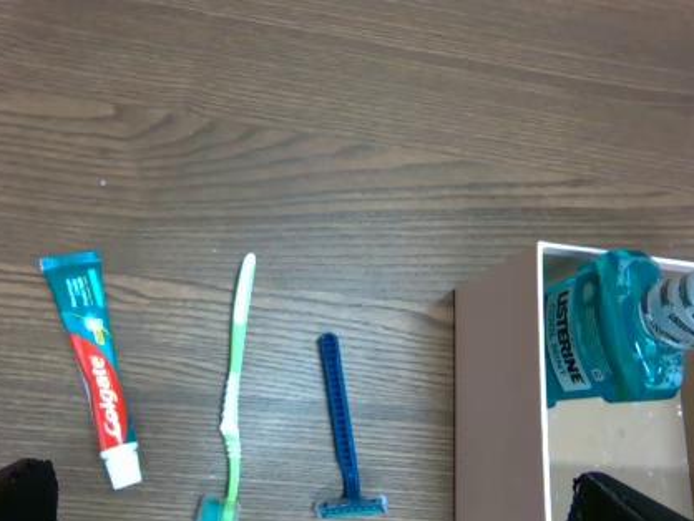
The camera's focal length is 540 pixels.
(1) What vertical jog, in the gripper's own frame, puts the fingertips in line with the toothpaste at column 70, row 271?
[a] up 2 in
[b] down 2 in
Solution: [b]
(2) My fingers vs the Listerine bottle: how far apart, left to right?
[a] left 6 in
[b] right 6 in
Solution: [b]
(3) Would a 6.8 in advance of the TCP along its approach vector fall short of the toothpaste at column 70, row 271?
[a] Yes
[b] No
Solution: [a]
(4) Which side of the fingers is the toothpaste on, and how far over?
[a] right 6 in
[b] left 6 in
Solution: [b]
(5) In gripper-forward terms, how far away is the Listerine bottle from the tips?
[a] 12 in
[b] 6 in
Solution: [b]
